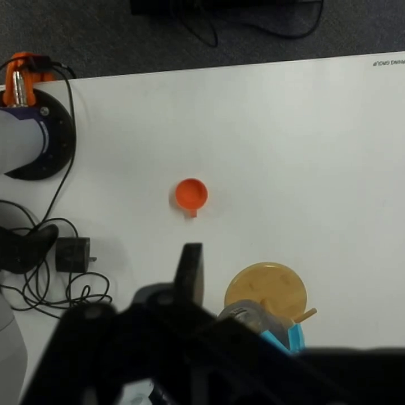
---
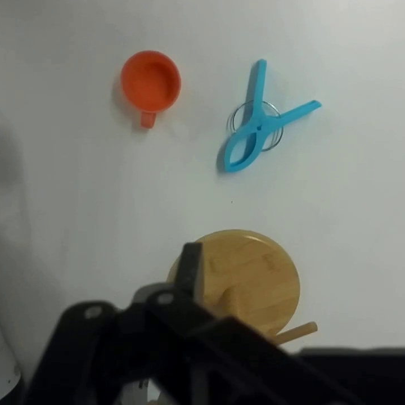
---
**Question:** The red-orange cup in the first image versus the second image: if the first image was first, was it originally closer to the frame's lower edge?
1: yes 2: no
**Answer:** 1: yes

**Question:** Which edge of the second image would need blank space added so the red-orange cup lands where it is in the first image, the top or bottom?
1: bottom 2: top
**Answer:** 2: top

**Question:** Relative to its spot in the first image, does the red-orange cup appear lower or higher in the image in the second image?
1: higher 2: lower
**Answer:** 1: higher

